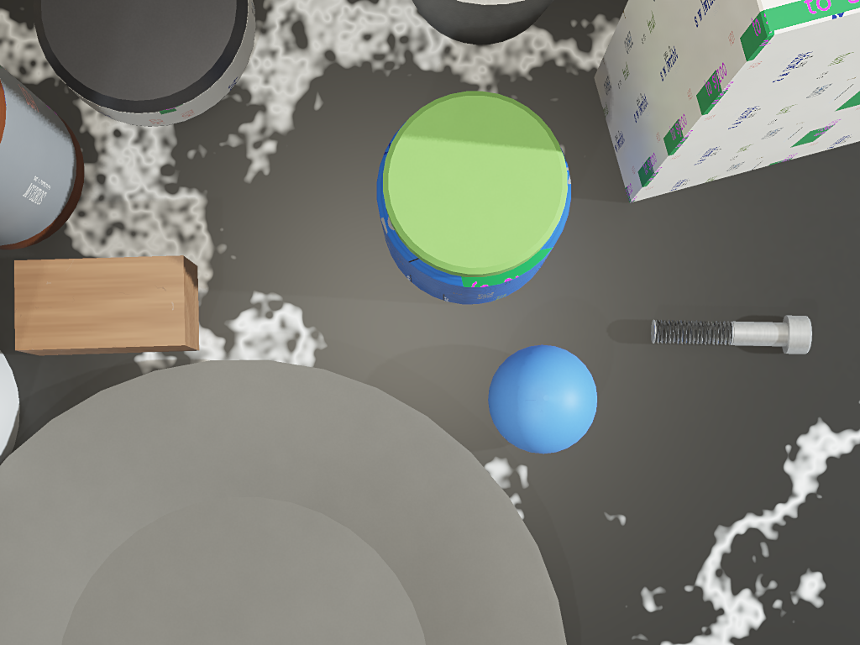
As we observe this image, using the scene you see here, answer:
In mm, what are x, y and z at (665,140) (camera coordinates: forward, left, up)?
(533, -80, 62)

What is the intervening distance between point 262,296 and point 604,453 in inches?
6.05

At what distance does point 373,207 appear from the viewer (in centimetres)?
64.2

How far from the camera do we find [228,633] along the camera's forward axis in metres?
0.625

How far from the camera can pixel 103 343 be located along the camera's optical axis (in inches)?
23.65

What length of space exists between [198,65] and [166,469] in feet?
0.527

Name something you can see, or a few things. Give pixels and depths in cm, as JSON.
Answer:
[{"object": "jar", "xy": [473, 196], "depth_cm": 54.4}, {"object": "ball", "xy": [542, 399], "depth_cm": 59.3}]

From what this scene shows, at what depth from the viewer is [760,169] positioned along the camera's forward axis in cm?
64.3

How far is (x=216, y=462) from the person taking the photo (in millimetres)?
626

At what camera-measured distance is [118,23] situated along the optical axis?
2.008 feet

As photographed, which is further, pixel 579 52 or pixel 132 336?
pixel 579 52

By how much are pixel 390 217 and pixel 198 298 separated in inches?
5.00

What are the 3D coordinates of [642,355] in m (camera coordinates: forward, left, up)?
(0.637, -0.087, -0.014)

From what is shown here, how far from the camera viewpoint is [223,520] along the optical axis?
0.628 m

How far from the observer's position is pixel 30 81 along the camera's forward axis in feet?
2.120

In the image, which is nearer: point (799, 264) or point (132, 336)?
point (132, 336)

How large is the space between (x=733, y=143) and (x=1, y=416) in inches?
11.73
